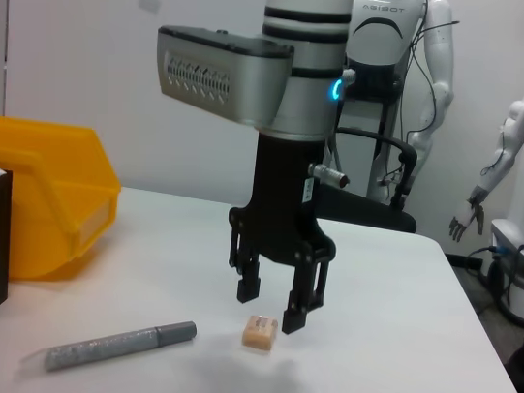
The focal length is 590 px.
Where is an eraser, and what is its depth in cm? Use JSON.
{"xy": [259, 331], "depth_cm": 45.6}
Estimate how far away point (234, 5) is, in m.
0.815
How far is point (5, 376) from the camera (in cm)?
38.9
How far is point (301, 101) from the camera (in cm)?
34.5
